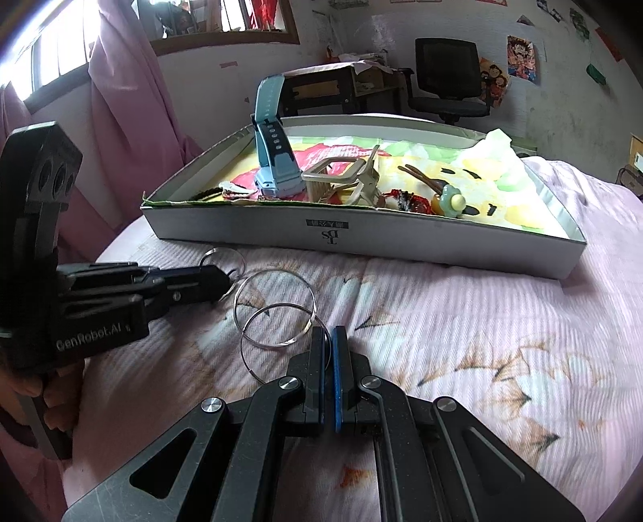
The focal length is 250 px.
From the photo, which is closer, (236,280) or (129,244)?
(236,280)

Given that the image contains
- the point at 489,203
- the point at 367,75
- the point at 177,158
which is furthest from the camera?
the point at 367,75

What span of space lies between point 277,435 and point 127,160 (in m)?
0.70

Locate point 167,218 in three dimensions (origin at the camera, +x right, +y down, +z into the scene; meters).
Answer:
(-0.121, -0.041, 0.162)

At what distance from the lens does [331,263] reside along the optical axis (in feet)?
0.47

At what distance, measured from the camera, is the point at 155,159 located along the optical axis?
481mm

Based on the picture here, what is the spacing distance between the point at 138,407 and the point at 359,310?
0.13 meters

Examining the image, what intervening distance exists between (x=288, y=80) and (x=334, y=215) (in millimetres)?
1084

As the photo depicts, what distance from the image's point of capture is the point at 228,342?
11.3 centimetres

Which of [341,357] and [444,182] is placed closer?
[341,357]

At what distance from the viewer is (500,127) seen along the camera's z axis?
1325 millimetres

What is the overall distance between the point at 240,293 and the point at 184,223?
80 millimetres

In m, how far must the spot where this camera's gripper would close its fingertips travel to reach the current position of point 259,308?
0.04

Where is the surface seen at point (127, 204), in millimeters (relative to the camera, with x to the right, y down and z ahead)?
(-526, -179, 492)

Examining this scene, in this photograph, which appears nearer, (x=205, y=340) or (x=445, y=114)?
(x=205, y=340)

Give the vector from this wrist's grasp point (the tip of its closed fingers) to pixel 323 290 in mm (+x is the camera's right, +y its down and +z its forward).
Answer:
(-1, -26, 2)

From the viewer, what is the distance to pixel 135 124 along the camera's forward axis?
400 millimetres

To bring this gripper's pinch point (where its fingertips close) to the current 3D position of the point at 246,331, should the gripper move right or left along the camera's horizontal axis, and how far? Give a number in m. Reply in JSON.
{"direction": "left", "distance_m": 0.039}

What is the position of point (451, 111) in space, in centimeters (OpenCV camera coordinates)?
(74.7, -92.4, 107.0)

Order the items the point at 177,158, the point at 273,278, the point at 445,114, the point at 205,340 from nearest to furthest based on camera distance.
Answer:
the point at 205,340
the point at 273,278
the point at 177,158
the point at 445,114

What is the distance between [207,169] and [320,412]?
0.892 ft

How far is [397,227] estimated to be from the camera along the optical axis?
125mm

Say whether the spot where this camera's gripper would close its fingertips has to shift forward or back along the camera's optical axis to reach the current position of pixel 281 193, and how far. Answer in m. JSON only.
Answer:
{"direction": "forward", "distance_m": 0.064}

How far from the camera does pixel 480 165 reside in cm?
23.6

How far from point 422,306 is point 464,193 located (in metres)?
0.14

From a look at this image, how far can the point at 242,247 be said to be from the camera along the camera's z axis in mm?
159

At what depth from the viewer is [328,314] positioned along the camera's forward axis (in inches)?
4.76
